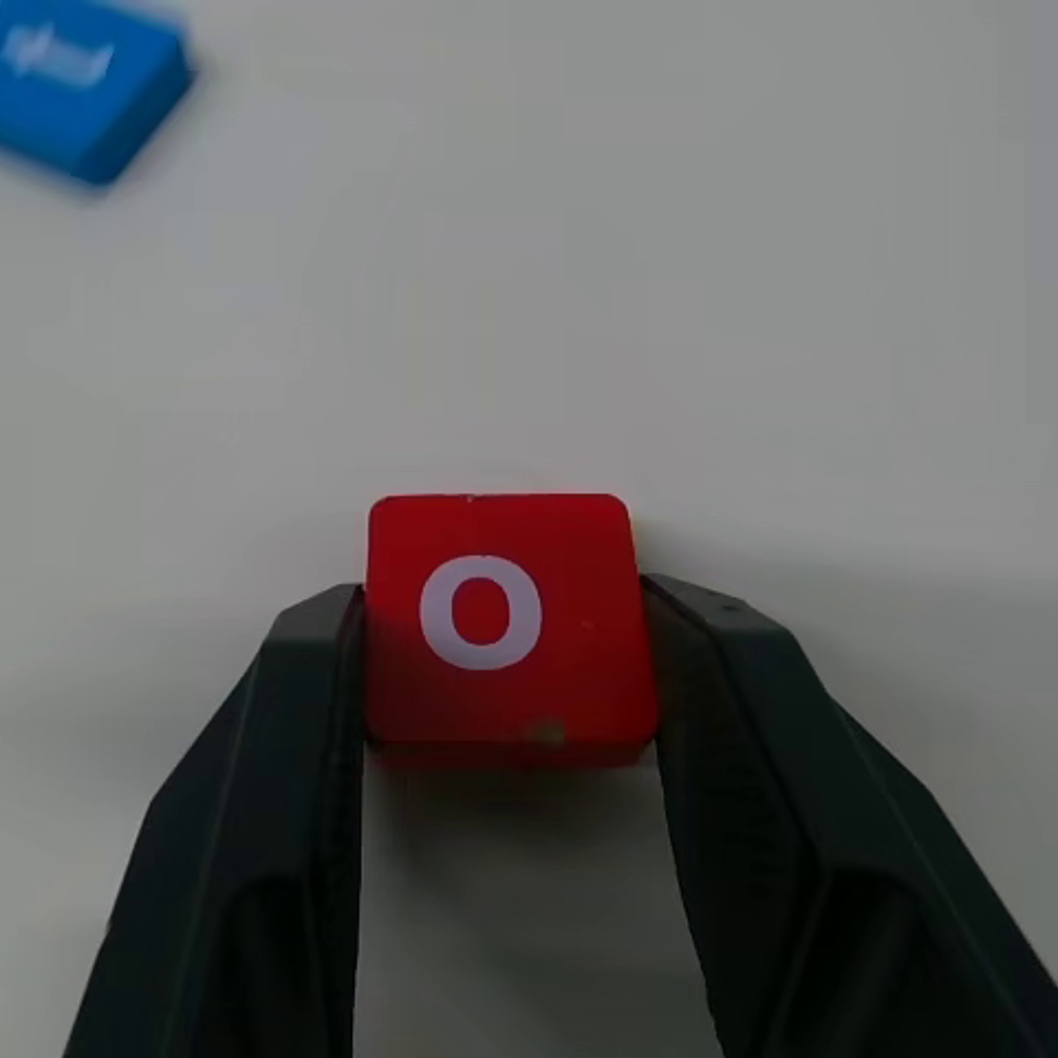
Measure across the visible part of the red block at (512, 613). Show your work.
True span ~ 3.0 cm
Opposite edges: (512, 497), (512, 765)
Span in pixels = 765 - 497 = 268 px
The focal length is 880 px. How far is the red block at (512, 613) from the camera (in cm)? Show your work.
Distance = focal length * true span / span in pixels = 880 * 3.0 / 268 = 9.9 cm
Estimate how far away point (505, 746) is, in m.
0.090
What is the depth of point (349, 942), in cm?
7.3
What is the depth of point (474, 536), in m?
0.098
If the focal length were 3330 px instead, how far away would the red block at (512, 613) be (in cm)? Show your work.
Distance = focal length * true span / span in pixels = 3330 * 3.0 / 268 = 37.3 cm
